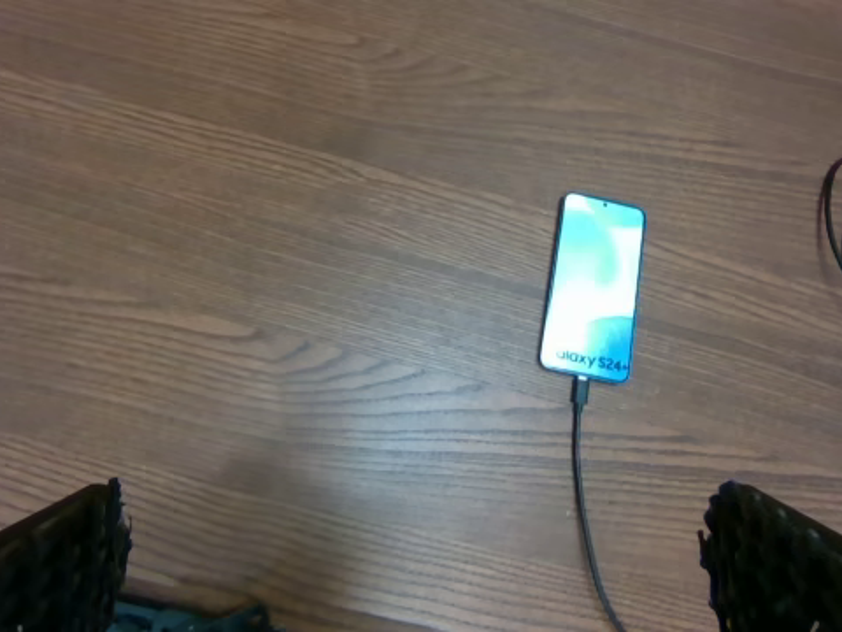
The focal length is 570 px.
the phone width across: 75 mm.
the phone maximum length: 155 mm.
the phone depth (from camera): 486 mm.
